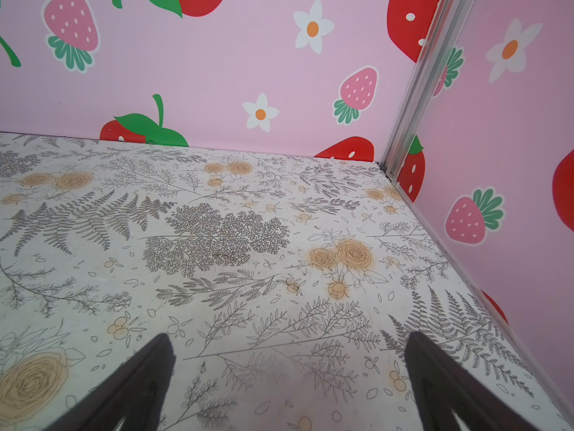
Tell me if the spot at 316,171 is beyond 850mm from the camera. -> no
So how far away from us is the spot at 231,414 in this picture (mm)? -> About 162mm.
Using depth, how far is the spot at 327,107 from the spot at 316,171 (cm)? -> 11.9cm
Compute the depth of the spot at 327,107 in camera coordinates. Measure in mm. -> Close to 438mm.
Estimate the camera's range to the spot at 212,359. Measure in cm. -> 18.4cm from the camera.
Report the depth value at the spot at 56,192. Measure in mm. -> 295mm, roughly.
